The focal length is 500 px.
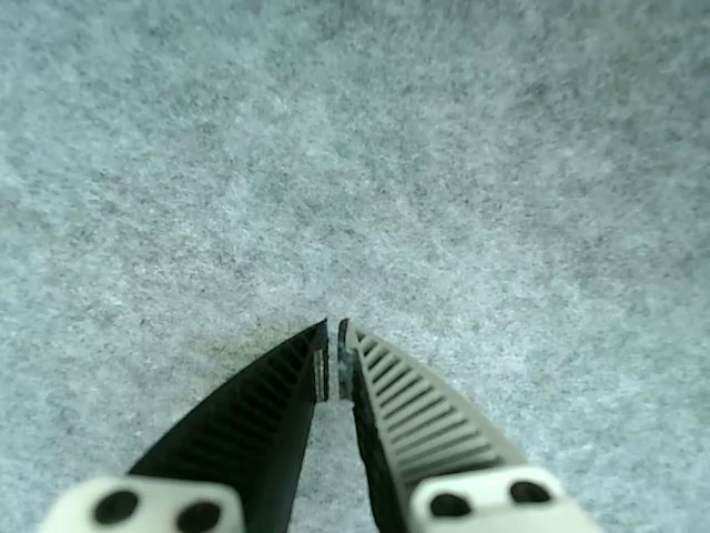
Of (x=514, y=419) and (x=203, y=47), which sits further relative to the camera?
(x=514, y=419)

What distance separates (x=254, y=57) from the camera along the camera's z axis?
4.39 inches

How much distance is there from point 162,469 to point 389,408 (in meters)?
0.04

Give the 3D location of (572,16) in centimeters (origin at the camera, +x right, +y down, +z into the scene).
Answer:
(4.6, -5.3, 10.6)

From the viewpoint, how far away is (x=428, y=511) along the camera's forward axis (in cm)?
7.2

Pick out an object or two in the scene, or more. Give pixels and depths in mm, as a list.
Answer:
- grey felt-covered tabletop [465, 144]: 119 mm

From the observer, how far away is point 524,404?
0.15 meters

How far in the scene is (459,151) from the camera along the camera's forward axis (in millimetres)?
119

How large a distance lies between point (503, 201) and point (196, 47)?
3.14 inches

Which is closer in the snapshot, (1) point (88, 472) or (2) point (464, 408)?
(2) point (464, 408)

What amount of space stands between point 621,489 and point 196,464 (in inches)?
5.88

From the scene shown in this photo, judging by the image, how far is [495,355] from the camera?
0.14 meters

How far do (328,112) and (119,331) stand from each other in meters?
0.09

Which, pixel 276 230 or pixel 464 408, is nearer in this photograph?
pixel 464 408

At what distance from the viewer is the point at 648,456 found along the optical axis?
0.528ft

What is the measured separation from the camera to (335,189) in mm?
124

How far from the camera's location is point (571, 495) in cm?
17.0

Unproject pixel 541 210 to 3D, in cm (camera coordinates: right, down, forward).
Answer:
(4.7, -1.4, 12.5)
